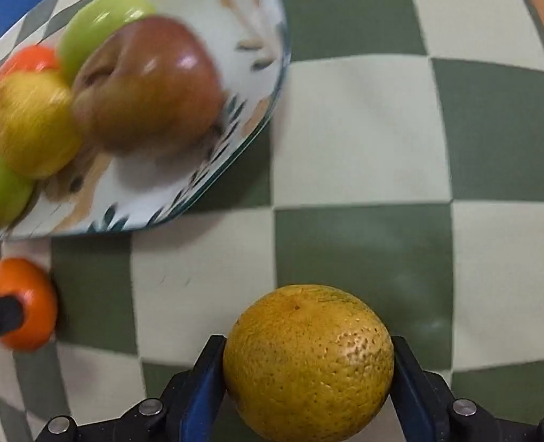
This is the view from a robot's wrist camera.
Prompt: Does the yellow-green citrus @ [308, 365] sit beyond the 4 centimeters mark from the camera?
Response: Yes

Prompt: So is pixel [411, 165] further from the camera than 30 centimeters, would you say?
Response: No

Prompt: I need to know which of pixel [77, 151] and pixel [151, 44] is farther from the camera.
Response: Pixel [77, 151]

Prompt: How far off is the yellow-green citrus @ [308, 365] from pixel [151, 44]?
Response: 12.0 centimeters

Prompt: Which has more distance from the camera: pixel [218, 197] or pixel [405, 161]?
Response: Pixel [218, 197]

Prompt: Tell me how far into the scene pixel [456, 41] sits, measured from the camera.
Response: 13.3 centimeters

Prompt: how far between pixel [522, 107] and pixel [456, 41]
Response: 4.8 centimeters

